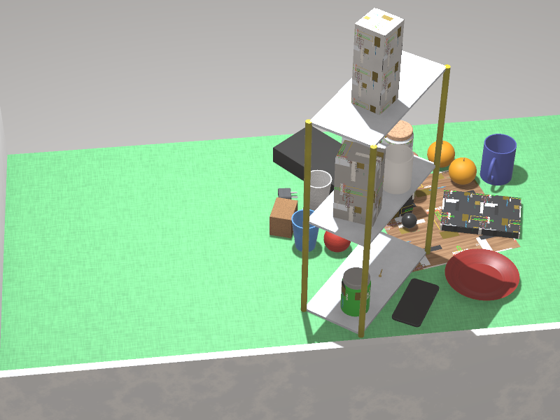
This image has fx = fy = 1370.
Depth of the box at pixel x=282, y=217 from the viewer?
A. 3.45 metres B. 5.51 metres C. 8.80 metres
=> A
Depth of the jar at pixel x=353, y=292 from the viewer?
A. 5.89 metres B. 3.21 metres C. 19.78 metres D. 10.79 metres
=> B
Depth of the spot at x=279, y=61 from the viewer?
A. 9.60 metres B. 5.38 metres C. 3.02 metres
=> B
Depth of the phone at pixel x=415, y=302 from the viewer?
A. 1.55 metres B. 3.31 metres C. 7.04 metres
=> B
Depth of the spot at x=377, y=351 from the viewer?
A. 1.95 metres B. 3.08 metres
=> B
